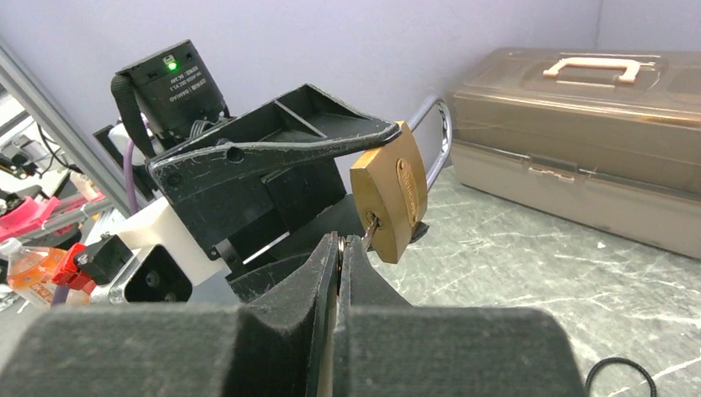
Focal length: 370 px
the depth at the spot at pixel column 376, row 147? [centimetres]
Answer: 16.7 centimetres
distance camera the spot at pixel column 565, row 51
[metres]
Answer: 0.599 metres
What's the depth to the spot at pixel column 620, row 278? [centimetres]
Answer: 50.2 centimetres
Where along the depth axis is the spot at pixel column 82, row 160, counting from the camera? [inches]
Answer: 25.1 inches
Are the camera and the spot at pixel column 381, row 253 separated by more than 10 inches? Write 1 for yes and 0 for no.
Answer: 0
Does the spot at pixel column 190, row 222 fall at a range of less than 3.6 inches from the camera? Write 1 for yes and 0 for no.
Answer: 0
